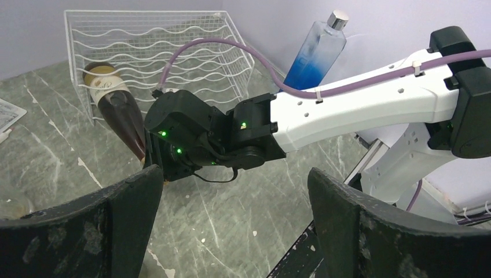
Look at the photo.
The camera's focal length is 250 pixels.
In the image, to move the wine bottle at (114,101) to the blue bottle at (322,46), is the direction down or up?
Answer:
up
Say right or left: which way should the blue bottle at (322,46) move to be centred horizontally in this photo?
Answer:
left
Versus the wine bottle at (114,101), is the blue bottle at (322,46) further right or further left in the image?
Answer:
right
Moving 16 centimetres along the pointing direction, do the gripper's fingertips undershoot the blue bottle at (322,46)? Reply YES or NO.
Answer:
YES
